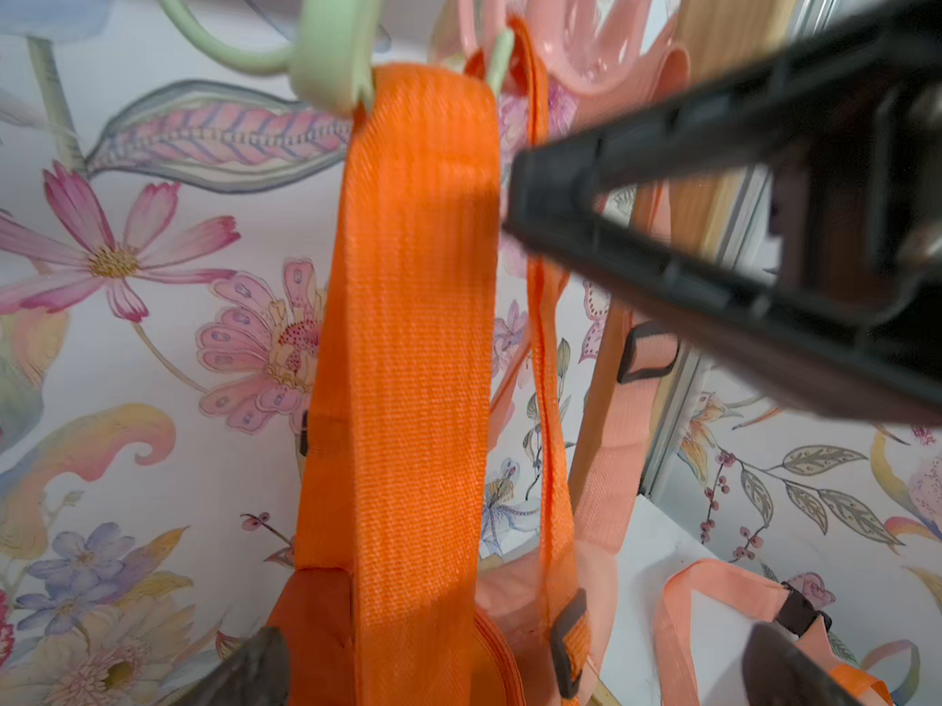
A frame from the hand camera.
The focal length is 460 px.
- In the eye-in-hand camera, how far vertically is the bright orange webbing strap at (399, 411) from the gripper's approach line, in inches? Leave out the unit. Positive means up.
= +1.3
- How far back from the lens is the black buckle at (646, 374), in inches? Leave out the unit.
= 9.3
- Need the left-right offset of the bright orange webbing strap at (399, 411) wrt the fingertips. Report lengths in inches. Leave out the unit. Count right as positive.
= -1.2
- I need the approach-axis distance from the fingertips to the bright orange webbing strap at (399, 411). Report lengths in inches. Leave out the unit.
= 1.5
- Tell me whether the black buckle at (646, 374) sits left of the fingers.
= no
